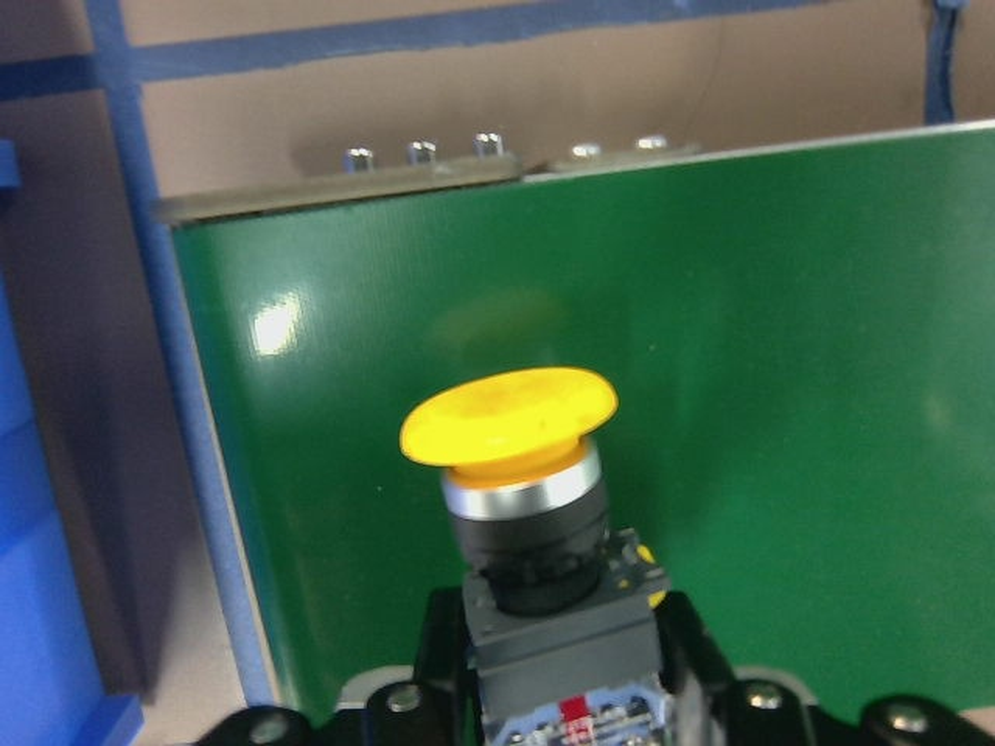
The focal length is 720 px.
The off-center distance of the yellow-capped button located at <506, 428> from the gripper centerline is 11 millimeters left.
